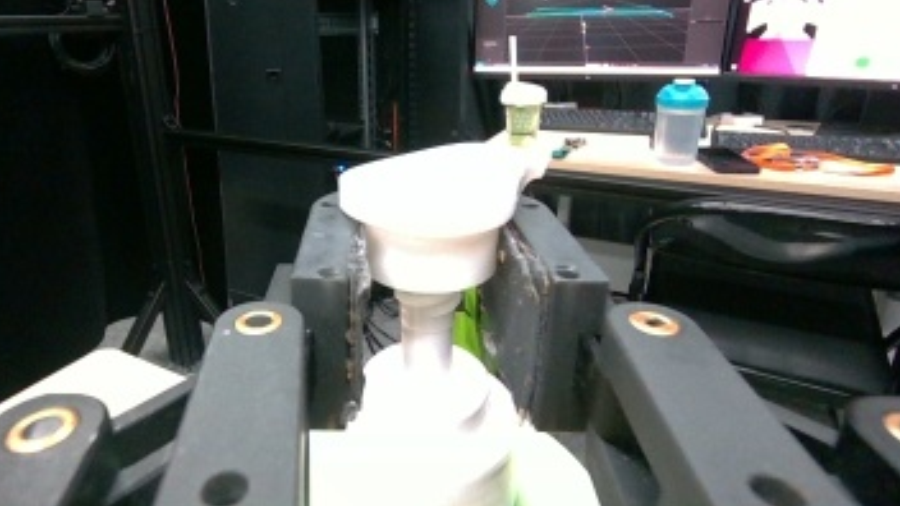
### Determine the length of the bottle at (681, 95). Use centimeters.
It's about 16.1 centimeters long.

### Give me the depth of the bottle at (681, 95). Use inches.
I'd estimate 40.0 inches.

